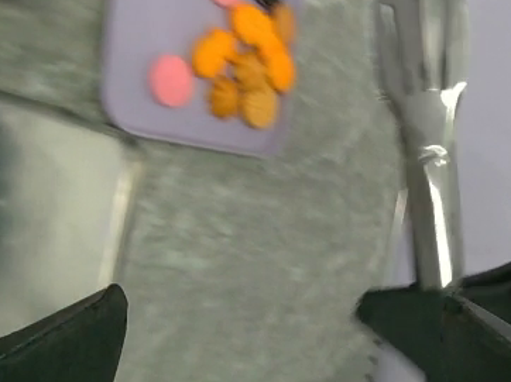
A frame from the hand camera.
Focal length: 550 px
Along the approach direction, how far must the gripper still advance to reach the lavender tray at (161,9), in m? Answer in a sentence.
In the gripper's forward direction, the gap from the tips to the lavender tray at (161,9) measures 0.369 m.

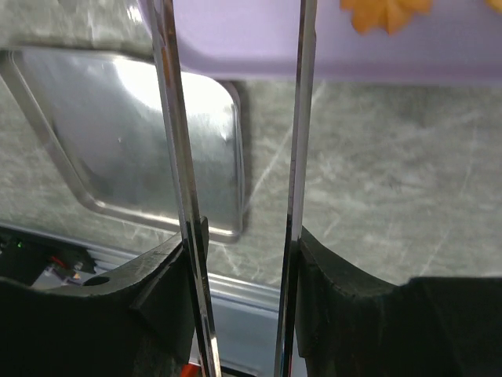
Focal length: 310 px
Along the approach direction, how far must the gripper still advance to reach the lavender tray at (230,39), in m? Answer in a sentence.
In the gripper's forward direction, the gap from the tips to the lavender tray at (230,39) measures 0.094 m.

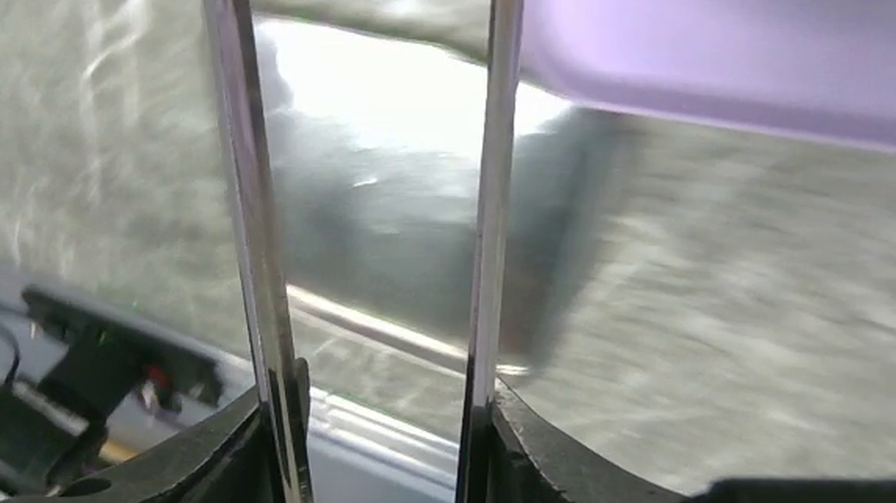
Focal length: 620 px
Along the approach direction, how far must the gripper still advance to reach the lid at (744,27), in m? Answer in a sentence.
In the gripper's forward direction, the gap from the tips to the lid at (744,27) measures 0.109 m.

